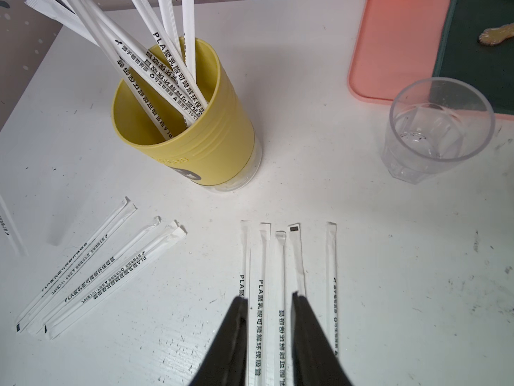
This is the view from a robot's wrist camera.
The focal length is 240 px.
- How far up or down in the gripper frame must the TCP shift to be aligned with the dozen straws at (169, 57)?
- Up 3.1 in.
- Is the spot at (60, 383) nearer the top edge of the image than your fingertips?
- No.
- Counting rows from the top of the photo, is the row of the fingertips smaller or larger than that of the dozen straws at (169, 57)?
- Larger.
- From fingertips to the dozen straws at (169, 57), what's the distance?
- About 9.3 in.
